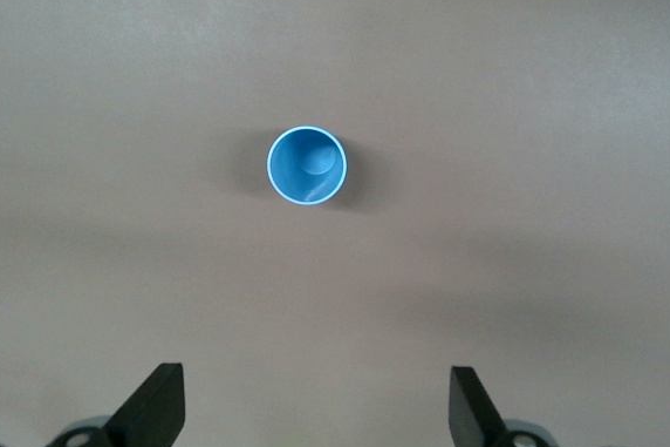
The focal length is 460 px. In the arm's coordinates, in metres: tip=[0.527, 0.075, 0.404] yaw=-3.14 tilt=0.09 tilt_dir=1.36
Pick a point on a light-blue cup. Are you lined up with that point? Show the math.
Light-blue cup: pixel (307, 162)
Where the gripper would land: (344, 193)
Offset right in the image: about -0.045 m
Offset up in the image: about 0.038 m
Image right, in the arm's axes = (cos(yaw), sin(yaw)) = (cos(-3.14), sin(-3.14)) = (-1.000, -0.002)
Image up, in the arm's axes = (-sin(yaw), cos(yaw)) = (0.002, -1.000)
Move = offset right * image right + offset up * image up = -0.045 * (-1.000, -0.002) + 0.038 * (0.002, -1.000) = (0.045, -0.038) m
Goal = tip + move = (0.527, 0.075) + (0.045, -0.038) = (0.572, 0.037) m
Length of the move = sqrt(0.045^2 + (-0.038)^2) = 0.059 m
Lined up (within 0.02 m)? 0.059 >= 0.02, so no
